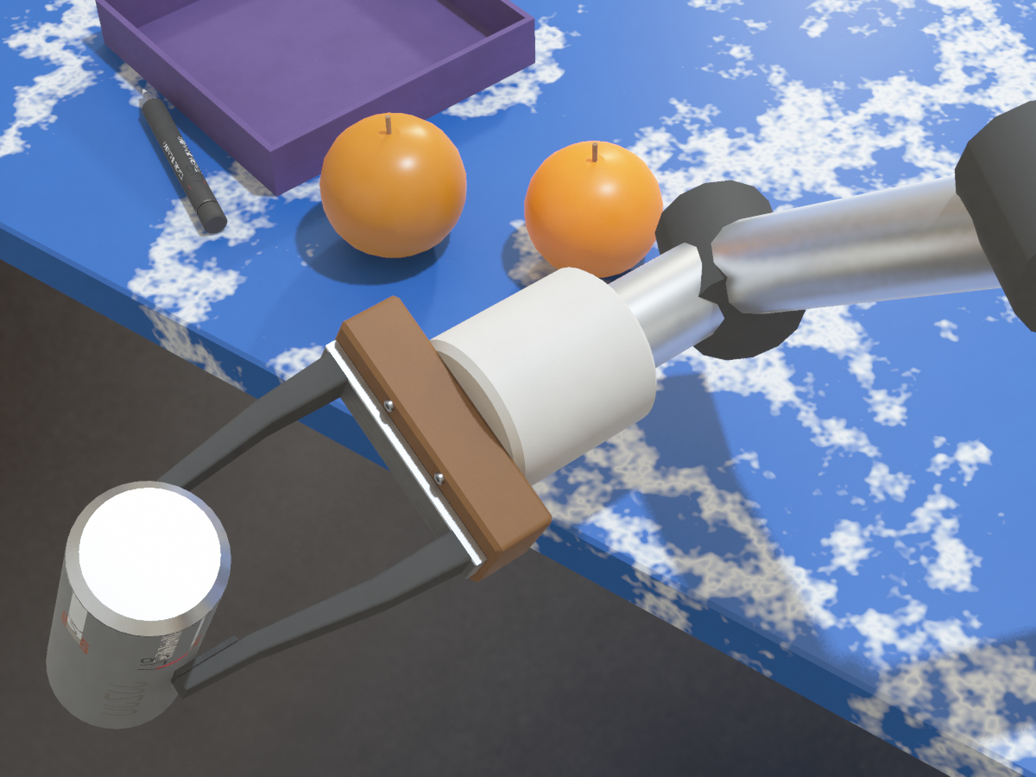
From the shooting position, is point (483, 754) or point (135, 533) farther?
point (483, 754)

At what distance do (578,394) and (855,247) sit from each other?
0.120 m

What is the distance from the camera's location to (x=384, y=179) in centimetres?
88.0

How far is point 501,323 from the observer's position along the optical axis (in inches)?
28.06

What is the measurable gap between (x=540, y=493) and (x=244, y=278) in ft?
0.664

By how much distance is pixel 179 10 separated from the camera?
1069 mm

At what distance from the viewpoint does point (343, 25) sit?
1.057 metres

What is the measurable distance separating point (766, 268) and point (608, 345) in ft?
0.226

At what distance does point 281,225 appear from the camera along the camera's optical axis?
0.946 meters

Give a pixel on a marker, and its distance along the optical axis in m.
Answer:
(183, 164), 0.961 m

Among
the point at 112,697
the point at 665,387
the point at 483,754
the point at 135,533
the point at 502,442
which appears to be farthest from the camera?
the point at 483,754

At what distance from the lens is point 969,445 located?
2.754 feet

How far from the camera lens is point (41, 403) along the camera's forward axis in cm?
186.1

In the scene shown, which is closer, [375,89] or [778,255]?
[778,255]

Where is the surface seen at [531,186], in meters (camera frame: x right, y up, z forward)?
(0.006, 0.097, 0.894)

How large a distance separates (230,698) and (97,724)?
0.938 metres

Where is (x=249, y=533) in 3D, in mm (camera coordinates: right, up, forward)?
(-253, -137, 1744)

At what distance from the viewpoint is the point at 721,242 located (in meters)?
0.755
